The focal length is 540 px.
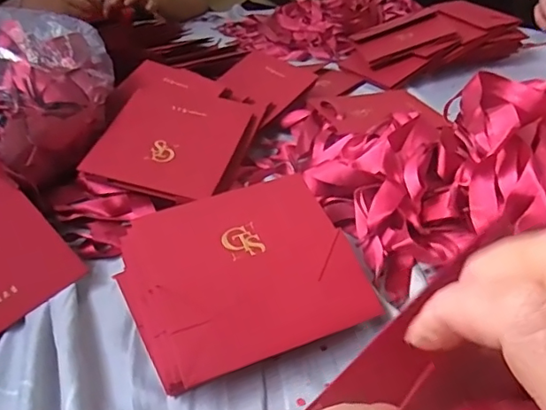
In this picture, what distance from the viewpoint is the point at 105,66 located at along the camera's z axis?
2.158 ft

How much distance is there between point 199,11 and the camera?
1.226 meters

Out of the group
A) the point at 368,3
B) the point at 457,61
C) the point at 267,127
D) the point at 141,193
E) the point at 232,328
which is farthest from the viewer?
the point at 368,3

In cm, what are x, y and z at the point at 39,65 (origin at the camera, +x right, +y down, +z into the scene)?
(-23.7, -14.2, 55.6)

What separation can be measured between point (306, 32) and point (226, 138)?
47.0 cm

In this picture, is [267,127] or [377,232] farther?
[267,127]

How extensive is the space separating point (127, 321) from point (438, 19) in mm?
646

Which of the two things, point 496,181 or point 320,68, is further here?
point 320,68

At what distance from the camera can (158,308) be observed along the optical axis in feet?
1.175

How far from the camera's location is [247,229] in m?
0.403

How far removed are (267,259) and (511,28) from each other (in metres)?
0.605

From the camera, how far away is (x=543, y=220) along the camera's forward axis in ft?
1.227

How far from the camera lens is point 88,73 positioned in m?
0.588

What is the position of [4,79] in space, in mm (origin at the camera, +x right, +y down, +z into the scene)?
(-261, -123, 534)

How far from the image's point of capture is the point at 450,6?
84.4 cm

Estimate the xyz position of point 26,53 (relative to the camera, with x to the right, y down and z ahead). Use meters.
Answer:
(-0.254, -0.156, 0.563)

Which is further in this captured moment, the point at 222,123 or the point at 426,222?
the point at 222,123

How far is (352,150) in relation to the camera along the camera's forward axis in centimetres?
48.3

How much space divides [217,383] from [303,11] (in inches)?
31.27

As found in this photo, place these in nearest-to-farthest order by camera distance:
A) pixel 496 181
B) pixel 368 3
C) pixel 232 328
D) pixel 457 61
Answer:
pixel 232 328
pixel 496 181
pixel 457 61
pixel 368 3

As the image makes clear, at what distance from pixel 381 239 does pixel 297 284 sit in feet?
0.341

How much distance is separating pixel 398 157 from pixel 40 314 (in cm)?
31.1

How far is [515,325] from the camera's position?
129mm
